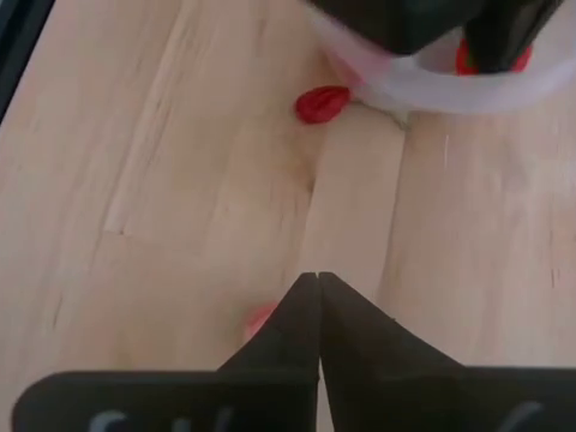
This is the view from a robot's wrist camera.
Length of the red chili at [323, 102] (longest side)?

2.7cm.

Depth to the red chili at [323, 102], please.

20.4cm.

